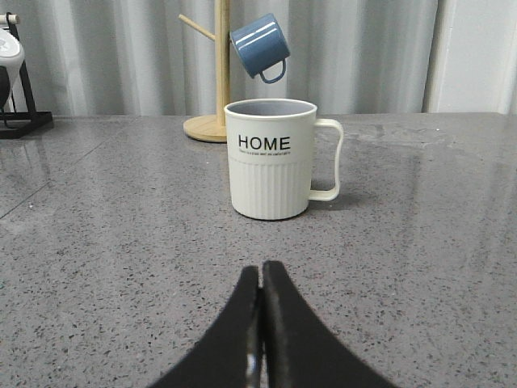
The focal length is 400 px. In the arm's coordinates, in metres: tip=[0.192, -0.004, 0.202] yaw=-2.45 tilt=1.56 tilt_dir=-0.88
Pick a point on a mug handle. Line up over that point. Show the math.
Mug handle: pixel (315, 194)
Going straight down, the gripper lands: below the image
Error right in the image ≈ 0.051 m
Error up in the image ≈ 0.260 m
Image right, in the arm's axes = (cos(yaw), sin(yaw)) = (cos(-2.45), sin(-2.45)) = (-0.770, -0.638)
Image up, in the arm's axes = (-sin(yaw), cos(yaw)) = (0.638, -0.770)
Move = error right * image right + error up * image up = 0.051 * (-0.770, -0.638) + 0.260 * (0.638, -0.770) = (0.127, -0.233) m
Goal = tip + move = (0.192, -0.004) + (0.127, -0.233) = (0.319, -0.237) m
Length of the move = sqrt(0.127^2 + (-0.233)^2) = 0.265 m
Lined up to begin with (within 0.02 m)? 0.265 >= 0.02, so no
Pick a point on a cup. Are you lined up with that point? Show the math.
Cup: pixel (270, 131)
Going straight down, the gripper lands: below the image
Error right in the image ≈ 0.008 m
Error up in the image ≈ 0.226 m
Image right, in the arm's axes = (cos(yaw), sin(yaw)) = (cos(-2.45), sin(-2.45)) = (-0.770, -0.638)
Image up, in the arm's axes = (-sin(yaw), cos(yaw)) = (0.638, -0.770)
Move = error right * image right + error up * image up = 0.008 * (-0.770, -0.638) + 0.226 * (0.638, -0.770) = (0.138, -0.179) m
Goal = tip + move = (0.192, -0.004) + (0.138, -0.179) = (0.330, -0.183) m
Length of the move = sqrt(0.138^2 + (-0.179)^2) = 0.226 m
Lined up (within 0.02 m)? 0.226 >= 0.02, so no
